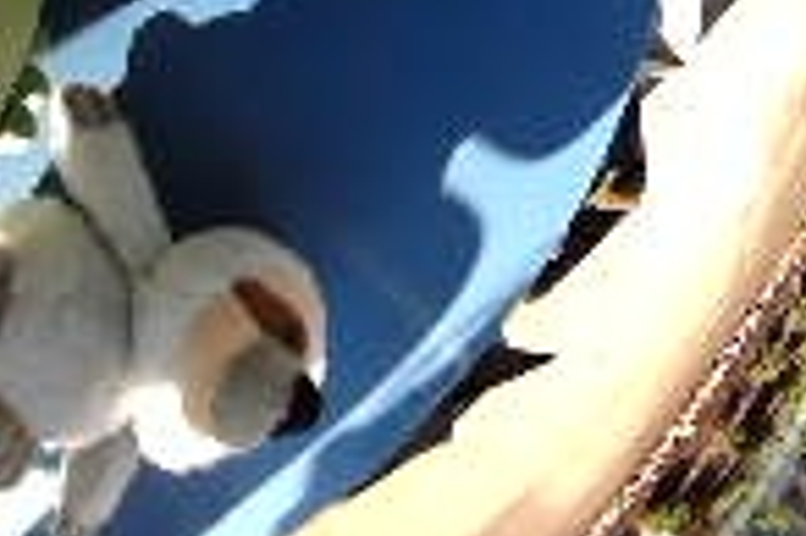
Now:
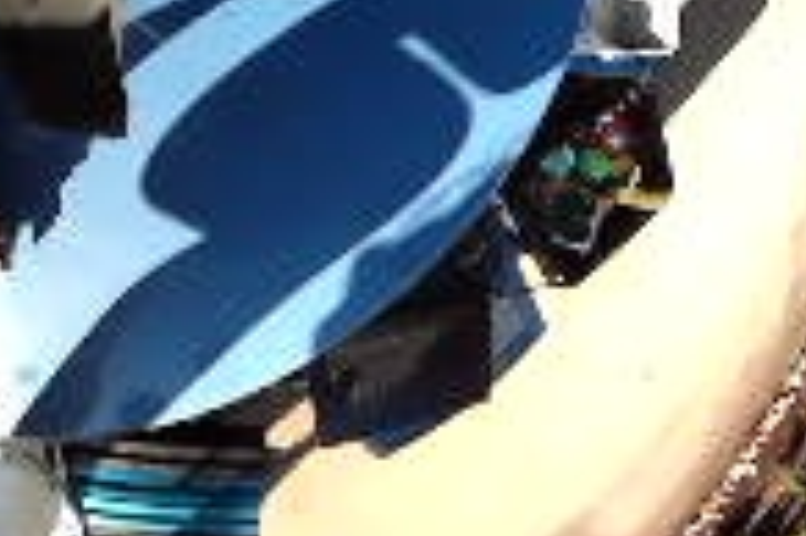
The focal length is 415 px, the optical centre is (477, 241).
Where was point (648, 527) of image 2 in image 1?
[592, 492]
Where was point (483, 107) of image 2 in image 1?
[503, 220]
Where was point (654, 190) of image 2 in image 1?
[628, 193]
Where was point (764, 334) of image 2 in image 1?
[708, 307]
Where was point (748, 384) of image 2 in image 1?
[689, 353]
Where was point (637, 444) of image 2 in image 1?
[584, 419]
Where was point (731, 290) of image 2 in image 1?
[681, 268]
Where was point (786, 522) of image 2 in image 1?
[719, 478]
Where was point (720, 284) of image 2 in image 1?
[671, 264]
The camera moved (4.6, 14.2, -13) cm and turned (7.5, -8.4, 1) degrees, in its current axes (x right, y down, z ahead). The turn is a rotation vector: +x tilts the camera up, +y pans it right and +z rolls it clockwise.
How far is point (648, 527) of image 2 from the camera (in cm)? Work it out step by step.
Same point in image 1: (592, 492)
Lens distortion: too large to triangulate
Depth by eye ≈ 259.7 cm
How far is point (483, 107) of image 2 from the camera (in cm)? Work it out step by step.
Same point in image 1: (503, 220)
Lens distortion: small
With the camera's turn undone = (503, 220) rotated by (-7.5, 8.4, -1) degrees = (565, 274)
Disparity in y = 274 − 107 = 167 px
Pixels from centre = 274 − 241 = 33 px
Depth = (focal length × move down − pixels from centre × move ahead) ÷ disparity = (415 × 14.2 − 33 × (-13)) ÷ 167 = (5893 − (-429)) ÷ 167 = 6322 ÷ 167 = 37.9 cm
